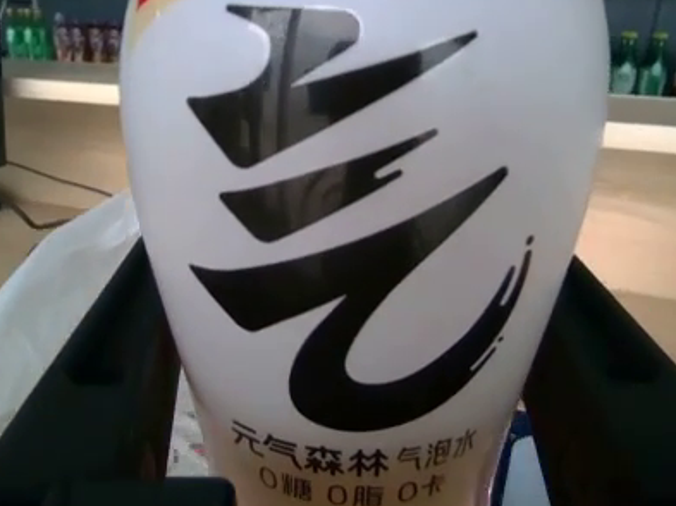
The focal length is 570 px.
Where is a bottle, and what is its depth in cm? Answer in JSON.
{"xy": [360, 295], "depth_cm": 7.0}
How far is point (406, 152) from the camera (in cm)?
6.2
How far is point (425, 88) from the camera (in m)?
0.06
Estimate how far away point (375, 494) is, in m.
0.09
